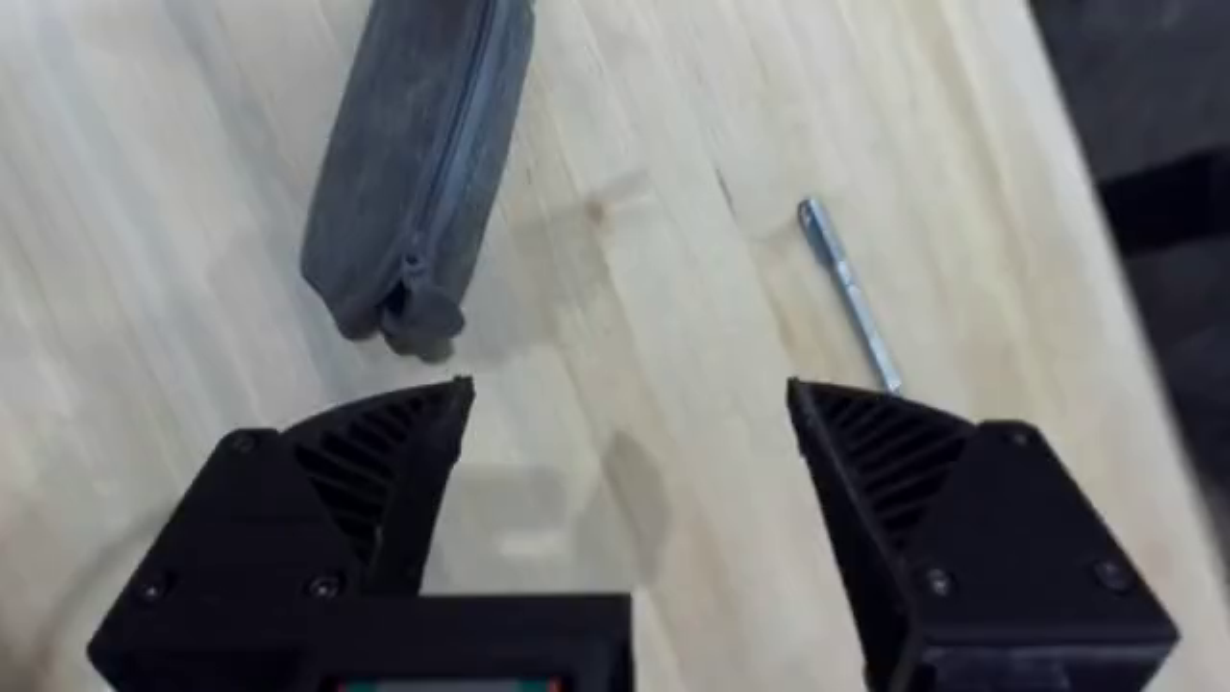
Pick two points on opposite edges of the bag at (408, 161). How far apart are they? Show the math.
True size ≈ 8.1 cm
Opposite edges: (330, 141), (499, 185)
Size in pixels = sqrt((499 - 330)^2 + (185 - 141)^2) = 175 px
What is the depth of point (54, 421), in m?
0.299
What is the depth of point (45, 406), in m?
0.298
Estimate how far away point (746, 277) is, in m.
0.430
